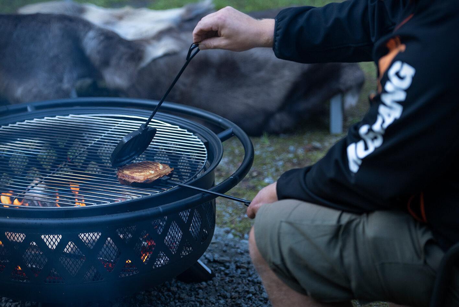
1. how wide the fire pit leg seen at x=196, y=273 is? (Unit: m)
0.048 m.
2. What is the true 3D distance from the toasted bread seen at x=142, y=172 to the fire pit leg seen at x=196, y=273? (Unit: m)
0.398 m.
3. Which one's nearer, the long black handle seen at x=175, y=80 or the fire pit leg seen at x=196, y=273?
The long black handle.
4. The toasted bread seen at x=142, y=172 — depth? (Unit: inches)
49.1 in.
